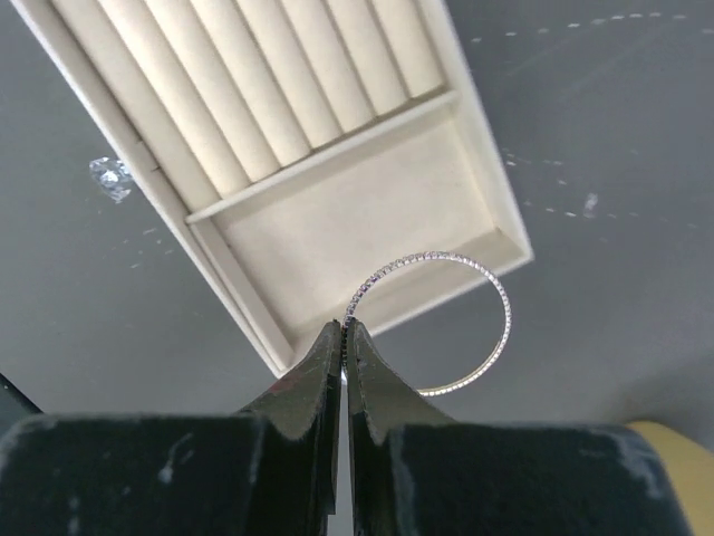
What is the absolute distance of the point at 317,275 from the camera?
0.217 m

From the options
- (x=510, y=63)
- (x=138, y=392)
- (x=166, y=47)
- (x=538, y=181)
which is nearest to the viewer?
(x=166, y=47)

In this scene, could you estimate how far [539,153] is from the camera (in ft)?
0.683

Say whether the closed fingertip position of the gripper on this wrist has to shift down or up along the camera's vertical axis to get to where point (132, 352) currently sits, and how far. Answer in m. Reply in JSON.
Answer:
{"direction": "down", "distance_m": 0.022}

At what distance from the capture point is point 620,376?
0.865 feet

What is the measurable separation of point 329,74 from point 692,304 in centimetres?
23.8

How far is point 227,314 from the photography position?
0.226 m

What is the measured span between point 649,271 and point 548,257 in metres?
0.061

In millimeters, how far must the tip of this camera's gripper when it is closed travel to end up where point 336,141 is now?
85

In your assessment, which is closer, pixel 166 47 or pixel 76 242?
pixel 166 47

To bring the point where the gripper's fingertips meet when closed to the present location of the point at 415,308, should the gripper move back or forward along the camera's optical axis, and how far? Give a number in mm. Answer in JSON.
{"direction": "forward", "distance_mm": 53}

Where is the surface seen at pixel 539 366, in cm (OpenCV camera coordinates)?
(10.7, 5.6, 25.5)

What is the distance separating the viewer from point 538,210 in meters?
0.219

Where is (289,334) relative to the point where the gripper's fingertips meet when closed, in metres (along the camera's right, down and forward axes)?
(-0.031, 0.012, 0.076)

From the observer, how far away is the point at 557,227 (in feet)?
0.733

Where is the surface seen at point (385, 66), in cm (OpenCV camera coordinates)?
(1.2, -8.3, 17.6)

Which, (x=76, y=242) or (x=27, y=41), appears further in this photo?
(x=76, y=242)

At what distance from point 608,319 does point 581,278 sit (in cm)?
3.4

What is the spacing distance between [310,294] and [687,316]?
0.716 ft

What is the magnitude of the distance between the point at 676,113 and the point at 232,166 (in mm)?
209

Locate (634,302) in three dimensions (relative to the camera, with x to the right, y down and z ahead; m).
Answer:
(0.156, 0.017, 0.244)

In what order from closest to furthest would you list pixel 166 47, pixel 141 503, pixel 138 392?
1. pixel 141 503
2. pixel 166 47
3. pixel 138 392

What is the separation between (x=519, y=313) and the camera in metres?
0.241

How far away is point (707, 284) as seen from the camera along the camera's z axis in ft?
0.800

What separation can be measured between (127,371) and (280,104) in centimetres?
16.3

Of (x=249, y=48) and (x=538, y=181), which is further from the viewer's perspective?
(x=538, y=181)

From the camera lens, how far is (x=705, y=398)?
276mm
